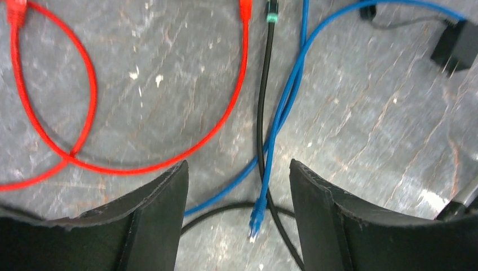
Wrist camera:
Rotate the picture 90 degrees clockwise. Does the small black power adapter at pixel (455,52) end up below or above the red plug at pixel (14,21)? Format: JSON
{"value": "below"}
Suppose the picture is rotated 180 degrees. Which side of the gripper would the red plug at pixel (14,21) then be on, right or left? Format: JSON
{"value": "right"}
